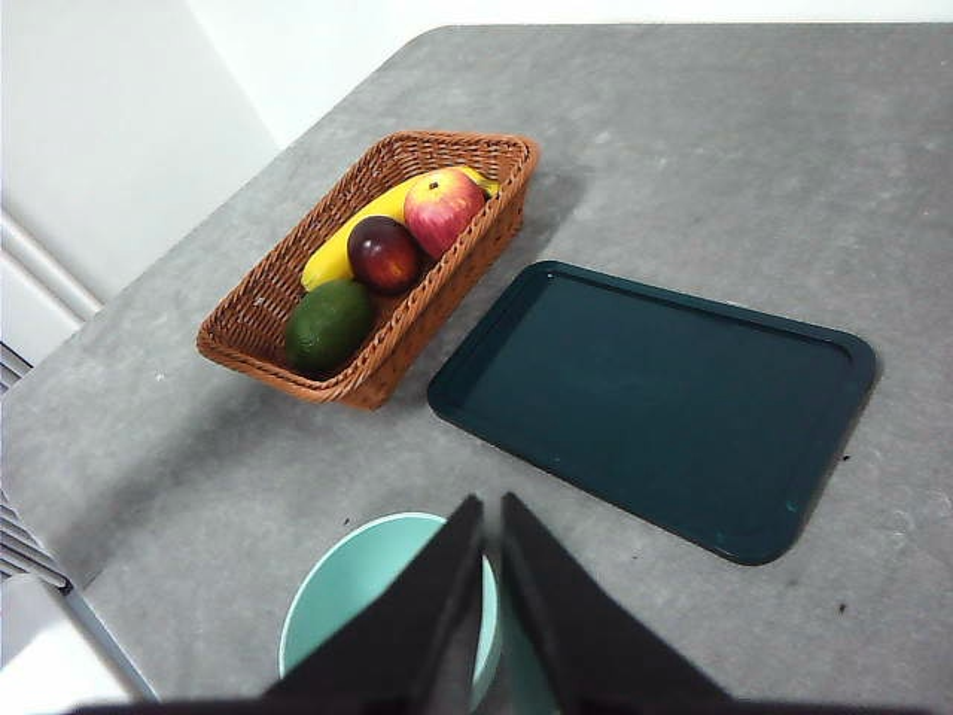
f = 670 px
**In this image, would the avocado be right or left of the dark green tray near (657, 402)?**
left

**Take the red-orange apple as the reference point: in the frame, is the dark green tray near (657, 402) up or down from it?**
down

**the move from the avocado near (331, 323) to the banana near (328, 262) in camera left/right, up/down, forward/back? A rough figure will do.**
2 cm left, 6 cm up, 6 cm forward

**In image coordinates, is the red-orange apple located right or left of the dark green tray near (657, 402)?**
left

**The dark green tray near (657, 402) doesn't move. Which way, right or left, does the dark maroon fruit near (383, 252) need to travel in the image to reach it?**
right

**Which vertical direction in the image is the dark green tray near (657, 402) from the dark maroon fruit near (383, 252)? Answer up or down.**
down

**Quick one: the dark maroon fruit near (383, 252) wider than 2.4 cm?**
yes

